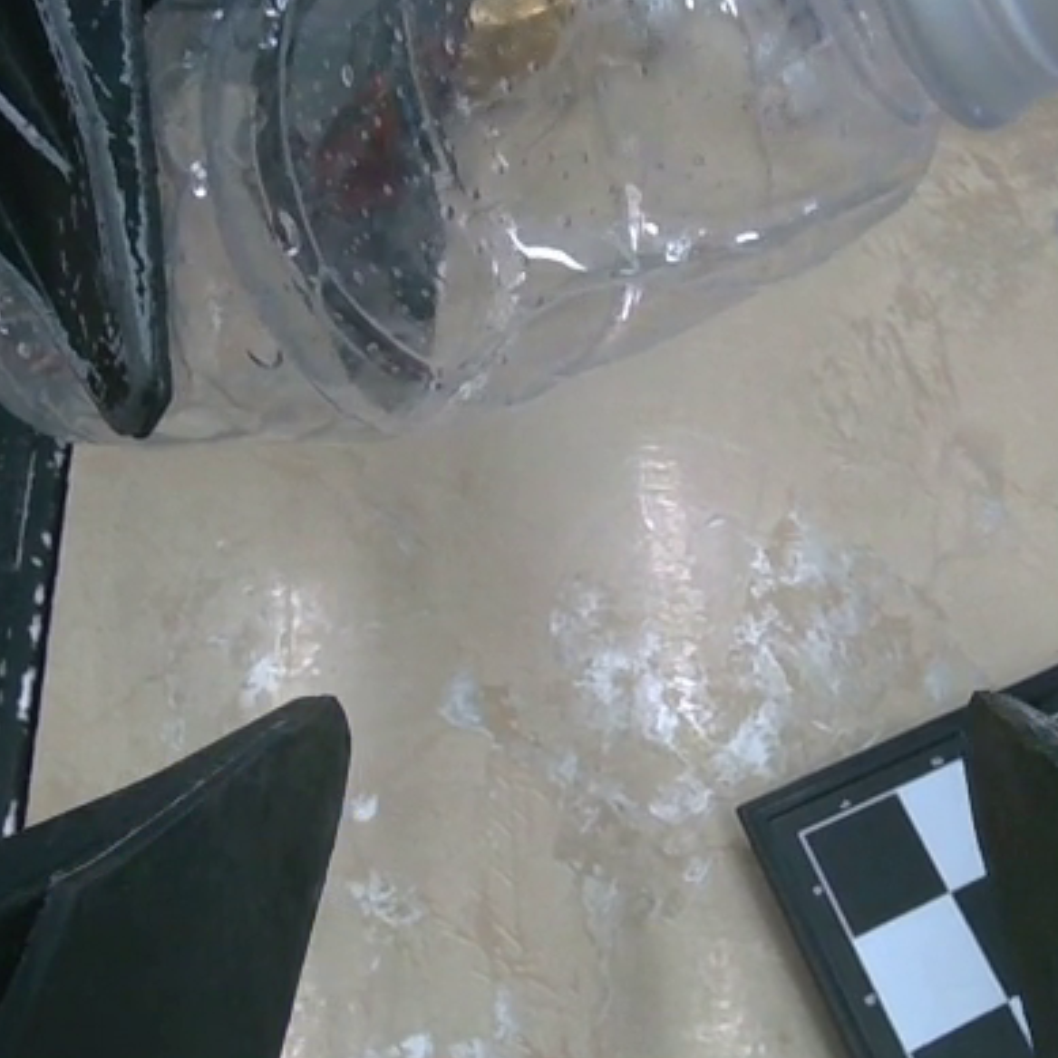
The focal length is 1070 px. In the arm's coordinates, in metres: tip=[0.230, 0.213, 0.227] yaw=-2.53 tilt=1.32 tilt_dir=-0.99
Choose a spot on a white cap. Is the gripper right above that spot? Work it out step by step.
White cap: pixel (1007, 12)
Spot straight below the gripper: (591, 935)
Gap right in the picture ≈ 0.022 m
Gap up in the picture ≈ 0.036 m
Picture right, in the arm's axes = (cos(yaw), sin(yaw)) = (cos(-2.53), sin(-2.53)) = (-0.819, -0.574)
Picture up, in the arm's axes = (-sin(yaw), cos(yaw)) = (0.574, -0.819)
Move = gap right × picture right + gap up × picture up = 0.022 × (-0.819, -0.574) + 0.036 × (0.574, -0.819) = (0.003, -0.042) m
Target = tip + move = (0.230, 0.213) + (0.003, -0.042) = (0.233, 0.171) m
Distance to move = √(0.003² + (-0.042)²) = 0.042 m
Lined up (within 0.02 m)? 0.042 ≥ 0.02, so no
